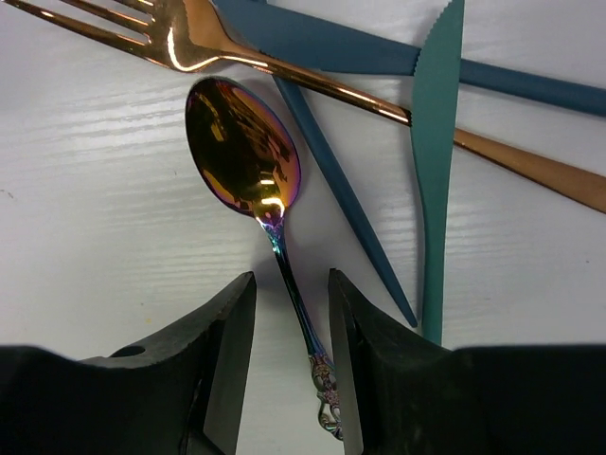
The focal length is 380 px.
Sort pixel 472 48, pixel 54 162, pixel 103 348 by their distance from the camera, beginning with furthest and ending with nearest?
pixel 103 348, pixel 54 162, pixel 472 48

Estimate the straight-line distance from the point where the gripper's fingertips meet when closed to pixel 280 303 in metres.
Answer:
0.01

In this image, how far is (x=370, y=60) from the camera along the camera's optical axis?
4.55 inches

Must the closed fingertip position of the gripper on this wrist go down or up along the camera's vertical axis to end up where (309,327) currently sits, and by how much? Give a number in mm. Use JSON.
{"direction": "down", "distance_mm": 21}

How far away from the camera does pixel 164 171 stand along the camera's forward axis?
0.464ft

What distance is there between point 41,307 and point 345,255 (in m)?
0.14

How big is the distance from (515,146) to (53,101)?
6.56 inches

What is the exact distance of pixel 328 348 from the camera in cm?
16.2

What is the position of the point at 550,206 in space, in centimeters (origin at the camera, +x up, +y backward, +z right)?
(0.9, -13.4, 8.9)

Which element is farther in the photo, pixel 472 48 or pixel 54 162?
pixel 54 162

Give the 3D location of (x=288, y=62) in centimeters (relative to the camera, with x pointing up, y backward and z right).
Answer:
(5.3, -11.7, -0.5)

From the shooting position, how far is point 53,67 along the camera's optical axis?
13.2 cm

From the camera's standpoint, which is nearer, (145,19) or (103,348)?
(145,19)

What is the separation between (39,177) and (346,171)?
4.73 inches

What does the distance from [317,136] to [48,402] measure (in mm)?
110

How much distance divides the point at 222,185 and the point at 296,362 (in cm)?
8.6

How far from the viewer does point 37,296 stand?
0.538 feet

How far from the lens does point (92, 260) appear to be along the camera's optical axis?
156 millimetres

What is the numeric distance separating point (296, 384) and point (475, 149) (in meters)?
0.12

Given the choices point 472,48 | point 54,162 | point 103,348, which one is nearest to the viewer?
point 472,48

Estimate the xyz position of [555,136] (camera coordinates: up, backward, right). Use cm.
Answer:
(3.2, -12.6, 8.6)

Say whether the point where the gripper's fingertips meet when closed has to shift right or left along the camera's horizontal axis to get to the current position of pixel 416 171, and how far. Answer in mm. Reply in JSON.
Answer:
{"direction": "right", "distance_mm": 44}

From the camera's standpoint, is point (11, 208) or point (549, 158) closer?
point (549, 158)

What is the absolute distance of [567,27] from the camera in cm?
11.6

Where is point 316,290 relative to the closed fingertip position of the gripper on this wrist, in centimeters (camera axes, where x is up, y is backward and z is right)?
(-0.5, -0.3, 1.0)

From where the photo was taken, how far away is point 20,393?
0.03 meters

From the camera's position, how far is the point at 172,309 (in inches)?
6.33
